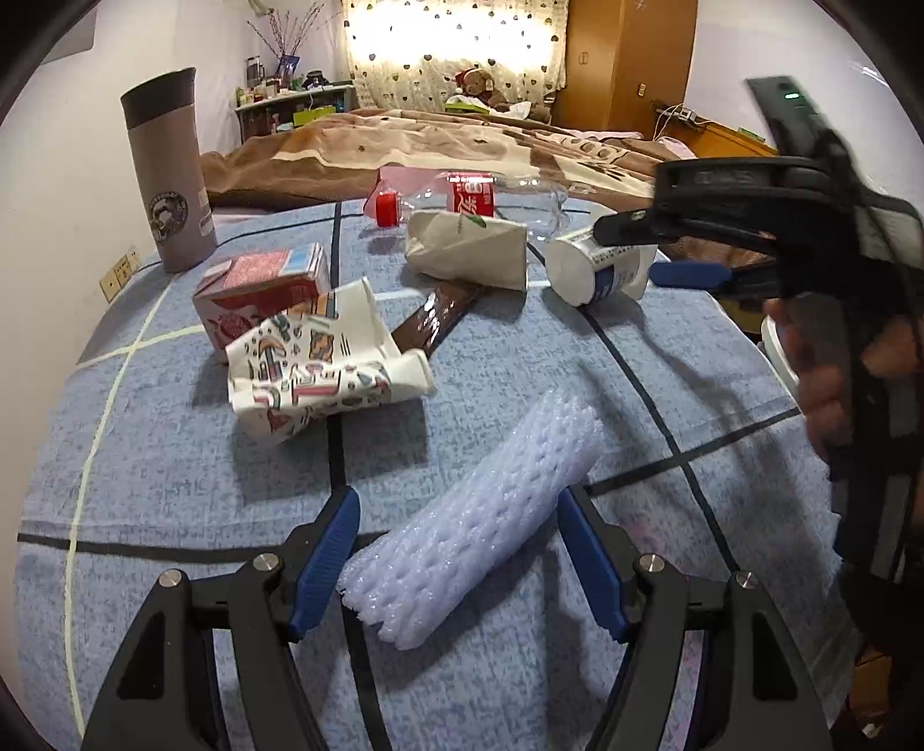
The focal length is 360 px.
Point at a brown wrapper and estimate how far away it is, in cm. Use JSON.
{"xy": [439, 318], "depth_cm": 19.7}
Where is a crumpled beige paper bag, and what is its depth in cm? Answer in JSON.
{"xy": [468, 249], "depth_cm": 20.4}
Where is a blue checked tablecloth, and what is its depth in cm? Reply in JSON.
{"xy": [173, 491], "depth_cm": 12.1}
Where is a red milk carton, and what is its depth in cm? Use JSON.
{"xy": [260, 289], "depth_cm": 14.5}
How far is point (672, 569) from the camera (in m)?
0.068
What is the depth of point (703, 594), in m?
0.062
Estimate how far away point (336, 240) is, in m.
0.272
